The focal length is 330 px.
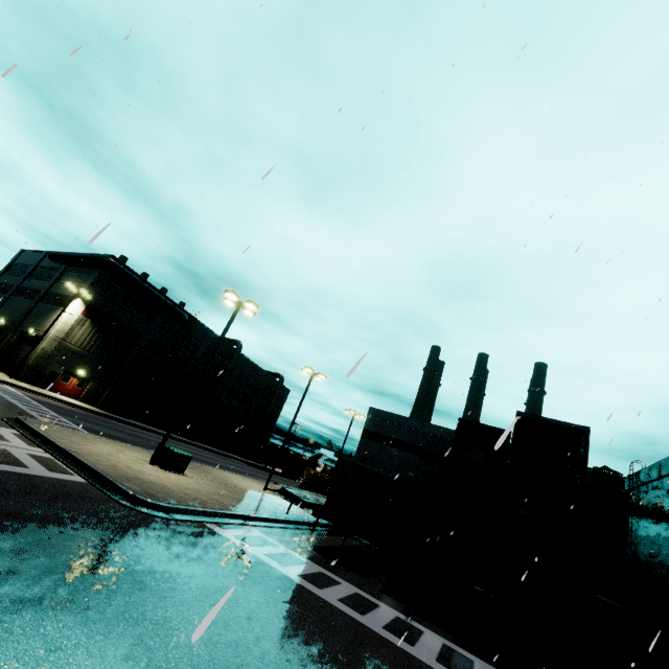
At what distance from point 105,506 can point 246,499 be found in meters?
10.1

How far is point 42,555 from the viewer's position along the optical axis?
19.2 ft

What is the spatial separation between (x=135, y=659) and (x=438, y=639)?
916cm

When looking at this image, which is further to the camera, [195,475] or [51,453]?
[195,475]

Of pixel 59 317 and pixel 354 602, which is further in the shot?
pixel 59 317

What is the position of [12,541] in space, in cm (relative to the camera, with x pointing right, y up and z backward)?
(-567, -365, -588)

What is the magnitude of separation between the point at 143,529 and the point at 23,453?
5891 millimetres

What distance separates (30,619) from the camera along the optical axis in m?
4.35

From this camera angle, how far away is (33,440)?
13008 mm

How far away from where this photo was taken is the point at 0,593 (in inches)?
181

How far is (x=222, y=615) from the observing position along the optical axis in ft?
20.8

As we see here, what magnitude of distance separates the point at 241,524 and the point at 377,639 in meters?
7.22

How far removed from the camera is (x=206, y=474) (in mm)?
21516

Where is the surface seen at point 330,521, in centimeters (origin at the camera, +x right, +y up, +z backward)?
(-16, -824, -1477)

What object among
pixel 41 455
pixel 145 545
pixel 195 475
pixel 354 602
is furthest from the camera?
pixel 195 475

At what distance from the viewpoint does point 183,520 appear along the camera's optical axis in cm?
1093

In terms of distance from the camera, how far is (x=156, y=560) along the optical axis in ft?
24.3

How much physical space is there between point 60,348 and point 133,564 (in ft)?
117

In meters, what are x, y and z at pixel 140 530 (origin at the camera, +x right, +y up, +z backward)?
(-5.07, -5.13, -8.75)

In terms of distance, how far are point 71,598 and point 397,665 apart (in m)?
6.56

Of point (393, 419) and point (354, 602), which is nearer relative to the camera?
point (354, 602)

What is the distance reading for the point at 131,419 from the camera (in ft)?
133

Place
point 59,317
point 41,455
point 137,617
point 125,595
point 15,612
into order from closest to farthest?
point 15,612 → point 137,617 → point 125,595 → point 41,455 → point 59,317
